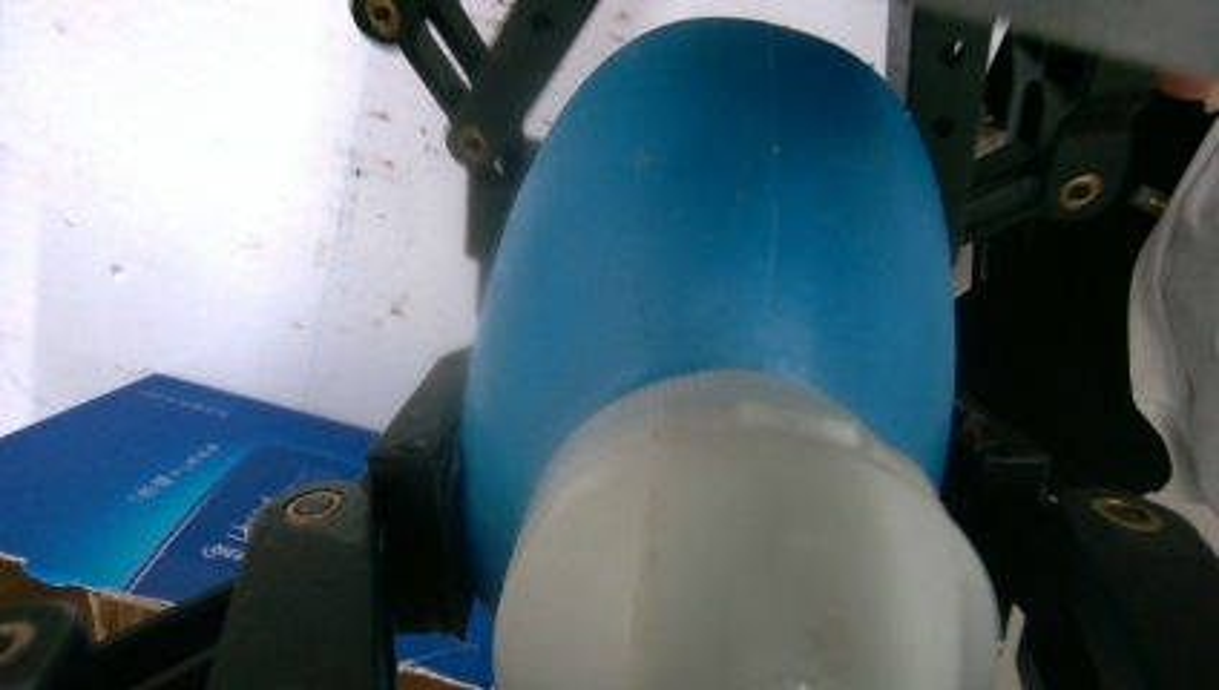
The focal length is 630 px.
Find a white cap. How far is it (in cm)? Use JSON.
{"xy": [743, 556], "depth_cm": 4.9}
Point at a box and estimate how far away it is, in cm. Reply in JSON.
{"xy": [142, 478], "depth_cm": 27.1}
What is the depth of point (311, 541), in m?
0.064
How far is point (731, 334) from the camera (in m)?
0.062
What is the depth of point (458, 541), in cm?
7.8
